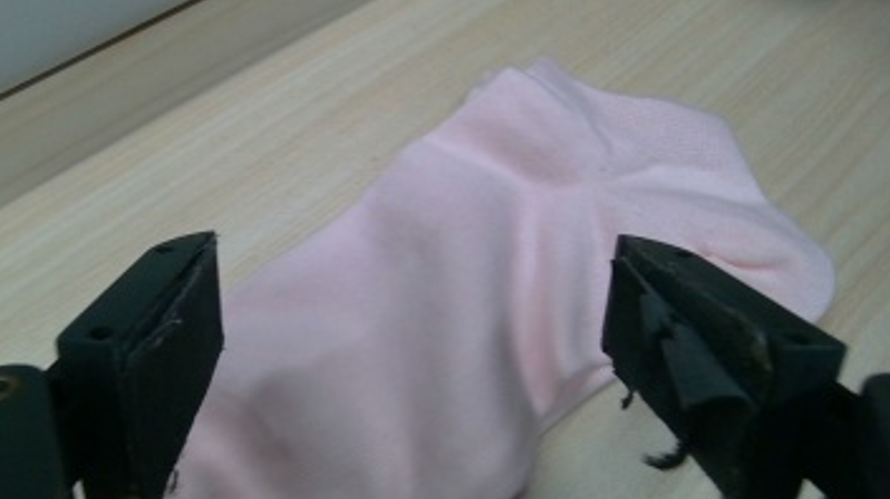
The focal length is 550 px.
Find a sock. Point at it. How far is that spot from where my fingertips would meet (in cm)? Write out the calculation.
Where the fingertips would meet: at (412, 276), depth ~ 11.4 cm
Sock: at (485, 316), depth ~ 14.2 cm
Forward = object depth - fingertip depth = 14.2 - 11.4 = 2.8 cm
Right of the fingertips ~ 2.1 cm
Down from the fingertips ~ 1.2 cm
Straight-line distance = sqrt(forward**2 + right**2 + down**2) = sqrt(2.8**2 + 2.1**2 + 1.2**2) = 3.7 cm
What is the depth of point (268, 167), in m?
0.166
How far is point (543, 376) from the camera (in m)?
0.134
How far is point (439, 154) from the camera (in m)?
0.169
